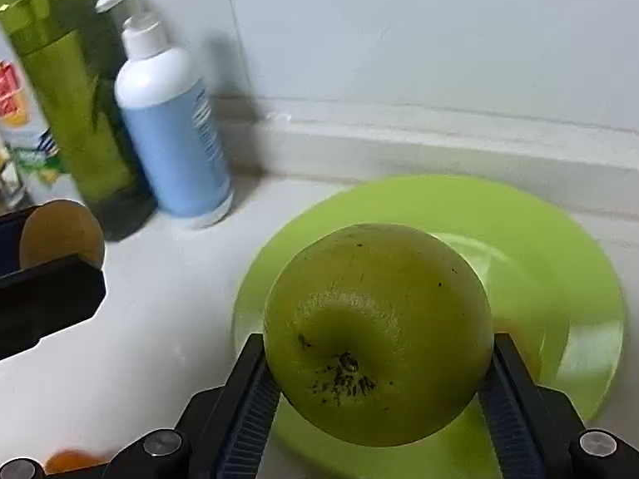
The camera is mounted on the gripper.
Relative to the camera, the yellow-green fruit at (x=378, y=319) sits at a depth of 0.091 metres.
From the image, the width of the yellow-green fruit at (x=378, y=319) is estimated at 0.046 metres.
